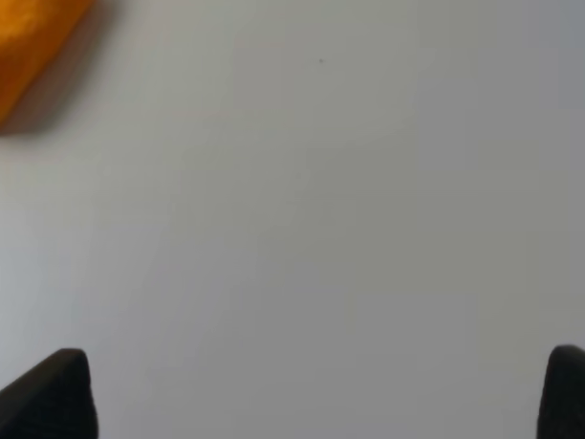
depth of the towel at (27, 35)	49 cm
pixel (57, 330) distance to camera	39 cm
nearest pick (pixel (10, 102), pixel (466, 254))	pixel (466, 254)
real distance the towel at (27, 35) to pixel (466, 254)	39 cm
